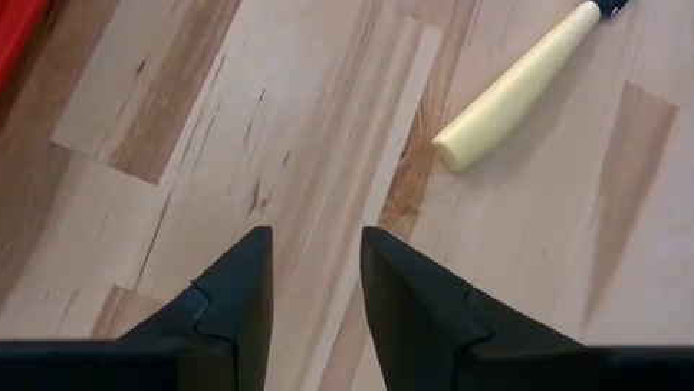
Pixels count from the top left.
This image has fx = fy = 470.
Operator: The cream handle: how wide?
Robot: Maybe 1.8 cm.
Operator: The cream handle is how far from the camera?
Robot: It's 19.4 cm away.
